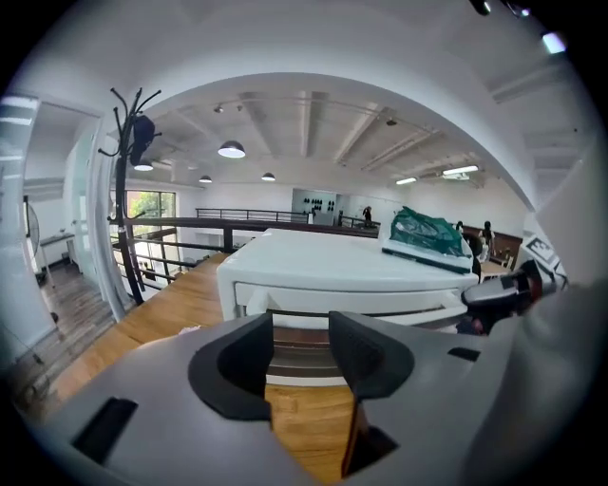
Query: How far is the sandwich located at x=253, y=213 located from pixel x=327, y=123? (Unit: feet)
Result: not in view
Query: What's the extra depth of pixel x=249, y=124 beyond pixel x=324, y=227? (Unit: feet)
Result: 7.6
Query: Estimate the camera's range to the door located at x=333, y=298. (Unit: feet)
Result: 0.5
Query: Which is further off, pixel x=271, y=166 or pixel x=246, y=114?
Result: pixel x=271, y=166
